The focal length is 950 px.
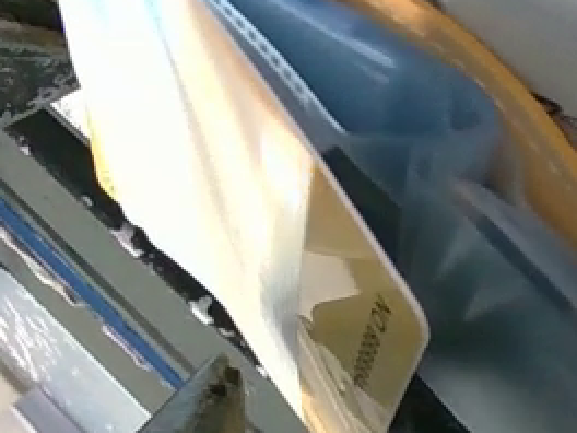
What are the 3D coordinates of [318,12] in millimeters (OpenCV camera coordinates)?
(3, -22, 101)

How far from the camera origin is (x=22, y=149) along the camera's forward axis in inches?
9.73

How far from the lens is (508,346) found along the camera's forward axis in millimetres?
101

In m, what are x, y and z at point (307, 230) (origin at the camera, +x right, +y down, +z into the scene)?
(0.002, 0.002, 0.113)

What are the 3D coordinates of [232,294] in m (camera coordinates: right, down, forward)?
(-0.009, 0.012, 0.150)

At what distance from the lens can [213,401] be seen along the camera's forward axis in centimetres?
12.0

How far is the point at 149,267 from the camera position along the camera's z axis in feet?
0.757

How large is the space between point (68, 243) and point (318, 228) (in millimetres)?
182

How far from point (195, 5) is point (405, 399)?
0.178 feet

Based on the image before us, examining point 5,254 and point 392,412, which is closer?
point 392,412

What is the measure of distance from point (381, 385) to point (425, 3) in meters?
0.045

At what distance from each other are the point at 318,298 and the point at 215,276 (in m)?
0.040

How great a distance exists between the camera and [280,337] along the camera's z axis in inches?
5.32

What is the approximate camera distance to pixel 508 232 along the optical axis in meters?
0.093

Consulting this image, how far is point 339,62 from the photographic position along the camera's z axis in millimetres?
101

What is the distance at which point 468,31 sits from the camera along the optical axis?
9.7cm

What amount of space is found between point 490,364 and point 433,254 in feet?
0.049

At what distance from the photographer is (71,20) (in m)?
0.142
